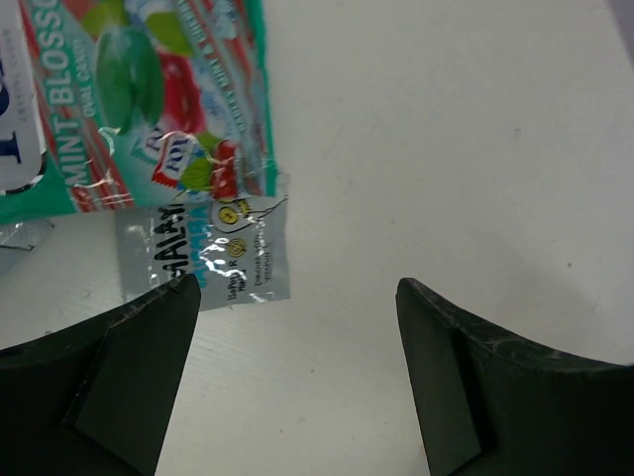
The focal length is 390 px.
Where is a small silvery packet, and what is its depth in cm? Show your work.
Position in the image: (208, 253)
Opposite edges: (119, 265), (285, 246)
Span in the image = √((285 - 119)² + (265 - 246)²) = 167 px
Actual span ≈ 10.9 cm
Distance = focal length × actual span / span in the image = 390 × 10.9 / 167 = 25.5 cm
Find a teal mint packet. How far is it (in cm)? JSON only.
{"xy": [139, 99], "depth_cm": 19.3}
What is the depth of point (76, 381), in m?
0.07
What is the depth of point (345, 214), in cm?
30.0
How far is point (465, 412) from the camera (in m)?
0.08
